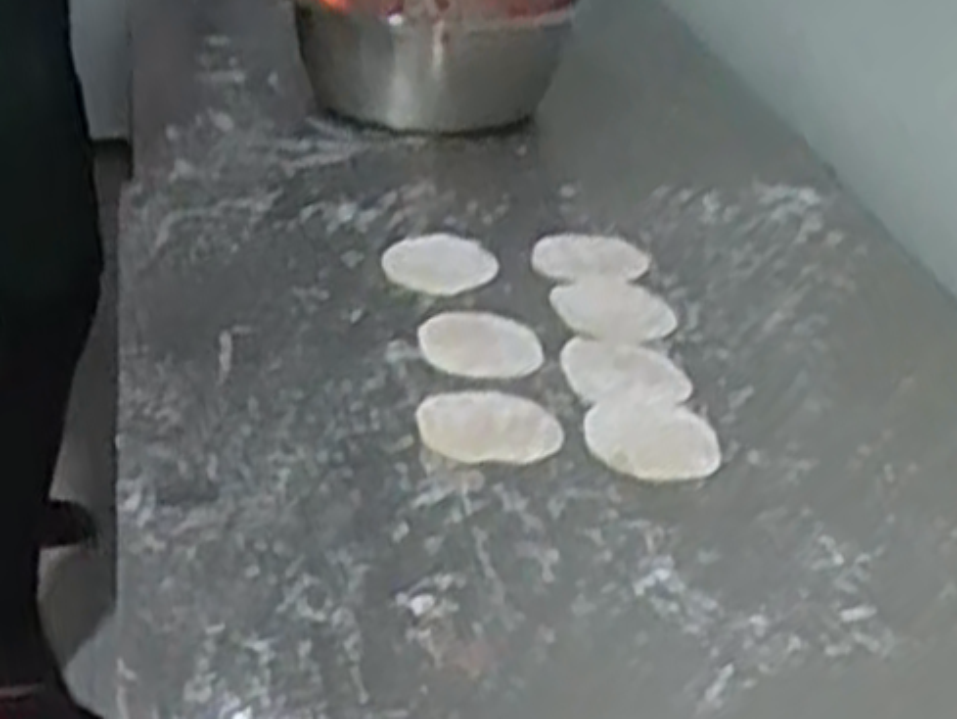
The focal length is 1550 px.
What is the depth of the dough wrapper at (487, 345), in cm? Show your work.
Opposite edges: (418, 345), (541, 345)
True size ≈ 8.1 cm
Apparent size = 541 - 418 = 123 px
Depth = focal length · true size / apparent size = 1550 · 8.1 / 123 = 102.1 cm
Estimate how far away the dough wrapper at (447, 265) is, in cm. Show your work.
Opposite edges: (381, 265), (499, 265)
True size ≈ 8.4 cm
Apparent size = 499 - 381 = 118 px
Depth = focal length · true size / apparent size = 1550 · 8.4 / 118 = 110.3 cm
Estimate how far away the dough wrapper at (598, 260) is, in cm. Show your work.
Opposite edges: (530, 258), (651, 258)
True size ≈ 8.8 cm
Apparent size = 651 - 530 = 121 px
Depth = focal length · true size / apparent size = 1550 · 8.8 / 121 = 112.7 cm
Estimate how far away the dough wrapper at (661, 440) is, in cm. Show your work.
Opposite edges: (583, 434), (721, 449)
True size ≈ 8.3 cm
Apparent size = √((721 - 583)² + (449 - 434)²) = 139 px
Depth = focal length · true size / apparent size = 1550 · 8.3 / 139 = 92.6 cm
